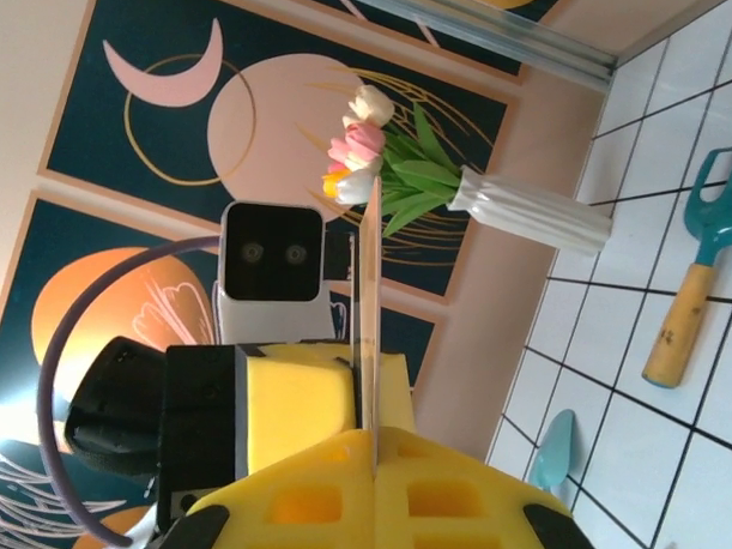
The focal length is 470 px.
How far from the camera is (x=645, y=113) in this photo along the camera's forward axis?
544 mm

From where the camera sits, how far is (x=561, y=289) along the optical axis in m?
0.606

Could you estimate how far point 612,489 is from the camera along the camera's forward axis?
412mm

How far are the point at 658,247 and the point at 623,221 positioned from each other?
0.074 m

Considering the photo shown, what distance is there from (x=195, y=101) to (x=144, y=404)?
569mm

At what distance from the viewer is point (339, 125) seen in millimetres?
702

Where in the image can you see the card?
[370, 311]

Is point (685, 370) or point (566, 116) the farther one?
point (566, 116)

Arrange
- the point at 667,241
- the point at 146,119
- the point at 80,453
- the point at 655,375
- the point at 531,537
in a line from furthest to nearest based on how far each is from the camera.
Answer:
1. the point at 146,119
2. the point at 667,241
3. the point at 655,375
4. the point at 80,453
5. the point at 531,537

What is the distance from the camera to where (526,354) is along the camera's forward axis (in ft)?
2.117

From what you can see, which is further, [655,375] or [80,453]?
[655,375]

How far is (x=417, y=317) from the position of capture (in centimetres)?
71.6

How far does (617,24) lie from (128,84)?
67.4 cm

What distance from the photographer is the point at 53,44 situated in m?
0.678

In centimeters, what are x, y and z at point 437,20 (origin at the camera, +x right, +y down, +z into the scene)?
(10.4, -36.8, 68.6)

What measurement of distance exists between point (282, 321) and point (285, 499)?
0.136m

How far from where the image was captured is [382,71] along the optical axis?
70.2 centimetres

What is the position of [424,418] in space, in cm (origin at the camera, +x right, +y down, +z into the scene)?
(9.0, 22.2, 72.5)
